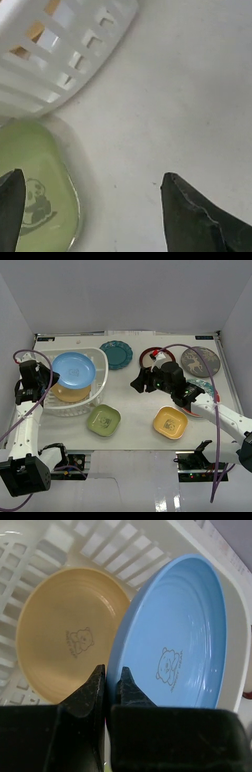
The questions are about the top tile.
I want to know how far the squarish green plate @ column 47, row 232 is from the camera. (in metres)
approx. 0.369 m

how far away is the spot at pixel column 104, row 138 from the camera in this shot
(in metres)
approx. 0.373 m

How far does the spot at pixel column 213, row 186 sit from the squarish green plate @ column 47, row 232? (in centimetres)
approx. 16.4 cm

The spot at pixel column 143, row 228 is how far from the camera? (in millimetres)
approx. 337 mm

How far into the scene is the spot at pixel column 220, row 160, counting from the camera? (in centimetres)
approx. 32.5 cm

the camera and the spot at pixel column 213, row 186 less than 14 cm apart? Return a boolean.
false

